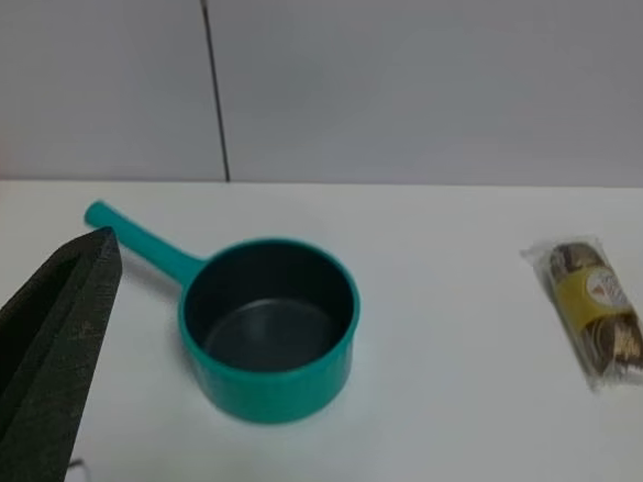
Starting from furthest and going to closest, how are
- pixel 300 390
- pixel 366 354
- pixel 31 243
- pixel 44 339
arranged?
pixel 31 243
pixel 366 354
pixel 300 390
pixel 44 339

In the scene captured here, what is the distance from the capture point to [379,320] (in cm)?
51.1

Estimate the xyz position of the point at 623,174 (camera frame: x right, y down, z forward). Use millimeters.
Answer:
(250, -55, 589)

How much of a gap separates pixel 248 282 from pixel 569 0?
28.7 centimetres

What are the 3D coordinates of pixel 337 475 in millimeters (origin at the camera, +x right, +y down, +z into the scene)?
(10, 146, 434)

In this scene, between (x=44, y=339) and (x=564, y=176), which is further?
(x=564, y=176)

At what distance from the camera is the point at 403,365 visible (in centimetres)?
48.5

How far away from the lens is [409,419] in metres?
0.46

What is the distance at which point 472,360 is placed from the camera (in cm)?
48.7

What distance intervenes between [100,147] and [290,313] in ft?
0.73

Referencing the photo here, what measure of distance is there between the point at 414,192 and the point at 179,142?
197 millimetres

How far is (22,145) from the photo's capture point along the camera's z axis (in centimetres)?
59.1

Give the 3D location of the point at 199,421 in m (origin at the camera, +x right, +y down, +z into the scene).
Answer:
(-0.079, 0.118, 0.460)

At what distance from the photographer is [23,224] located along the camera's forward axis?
1.901 feet

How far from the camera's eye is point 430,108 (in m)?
0.55

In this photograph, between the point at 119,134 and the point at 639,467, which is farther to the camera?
the point at 119,134

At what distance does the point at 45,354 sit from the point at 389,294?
0.45m

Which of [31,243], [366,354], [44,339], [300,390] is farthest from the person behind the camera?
[31,243]

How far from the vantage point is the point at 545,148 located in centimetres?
57.3

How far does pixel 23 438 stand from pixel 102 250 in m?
0.04

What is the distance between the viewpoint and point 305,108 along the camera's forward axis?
0.55m

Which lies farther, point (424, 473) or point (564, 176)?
point (564, 176)

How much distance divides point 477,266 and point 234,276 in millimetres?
189
